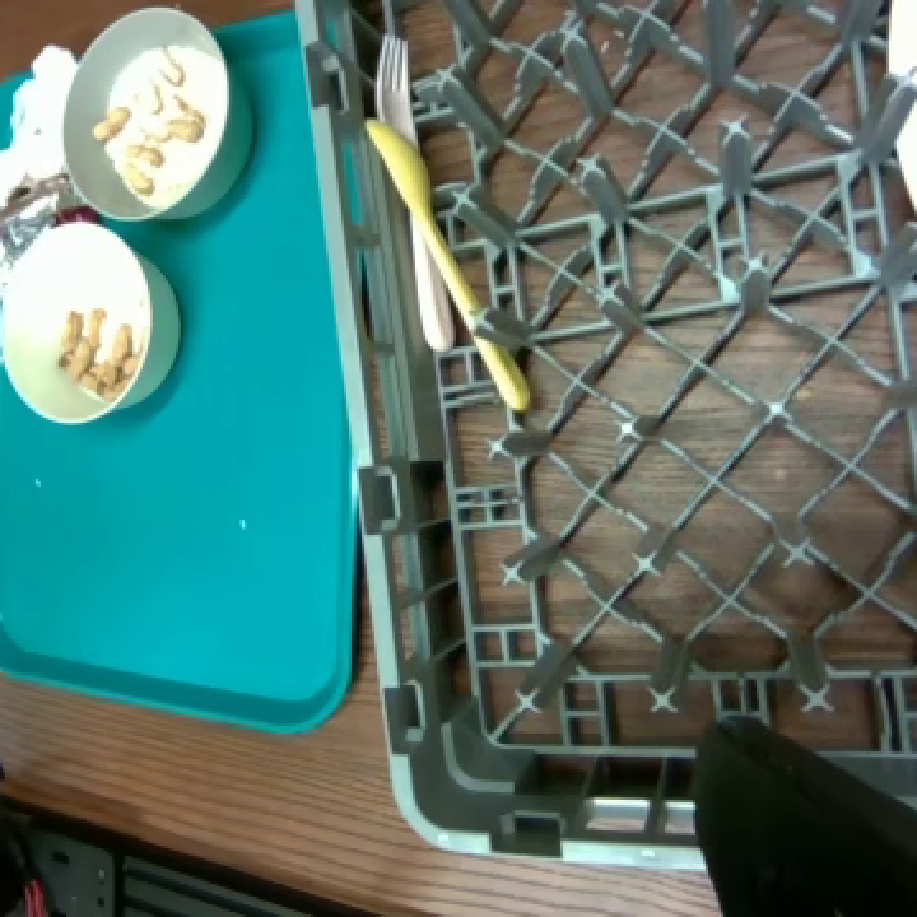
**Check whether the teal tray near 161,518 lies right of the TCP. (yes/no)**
No.

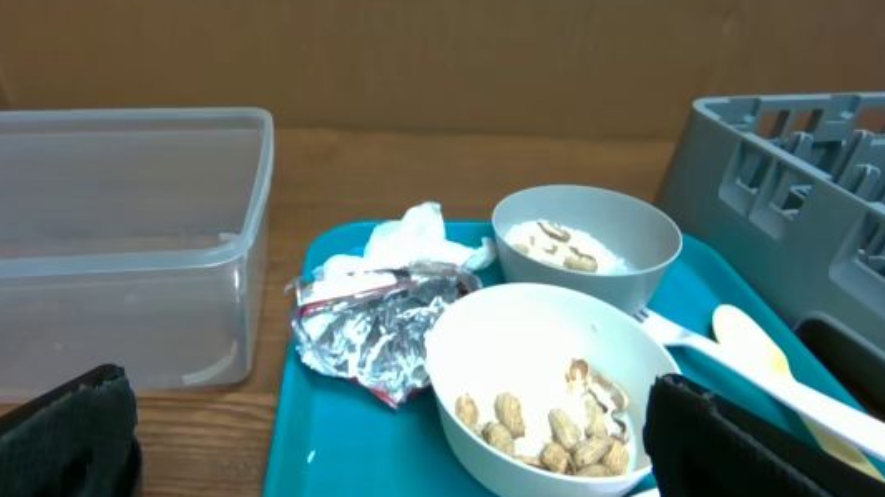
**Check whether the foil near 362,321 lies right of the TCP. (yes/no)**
No.

